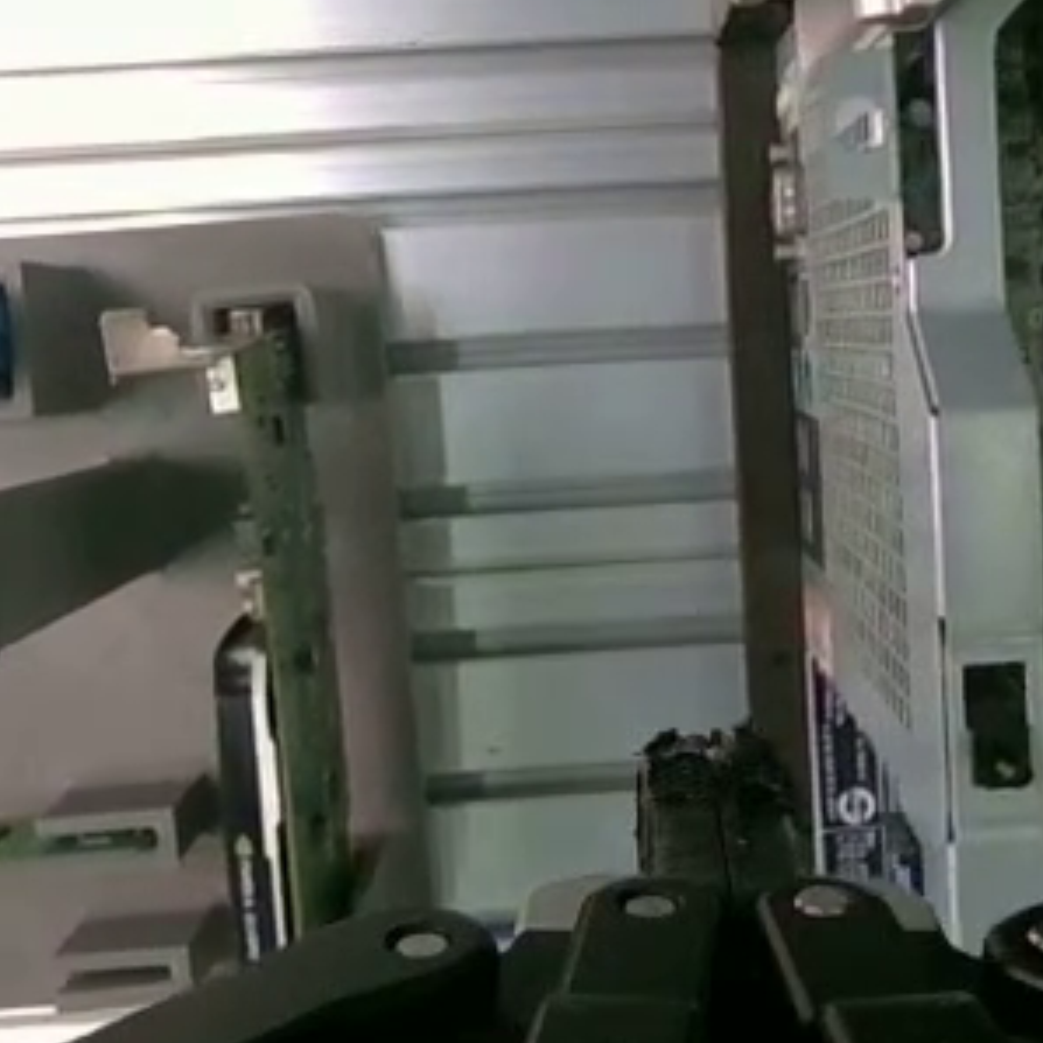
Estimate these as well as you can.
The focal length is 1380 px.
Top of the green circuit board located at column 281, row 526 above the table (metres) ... 0.08
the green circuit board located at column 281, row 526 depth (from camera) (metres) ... 0.31
